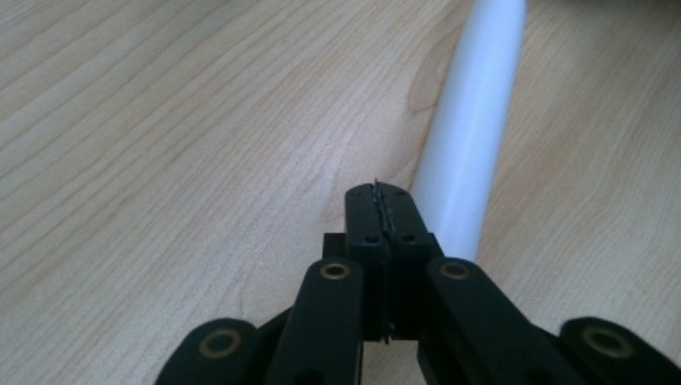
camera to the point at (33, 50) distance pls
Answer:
13.2 cm
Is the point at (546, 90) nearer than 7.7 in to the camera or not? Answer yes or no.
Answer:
Yes
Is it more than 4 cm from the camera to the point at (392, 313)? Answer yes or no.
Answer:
Yes
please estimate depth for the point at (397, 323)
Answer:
8.0 cm
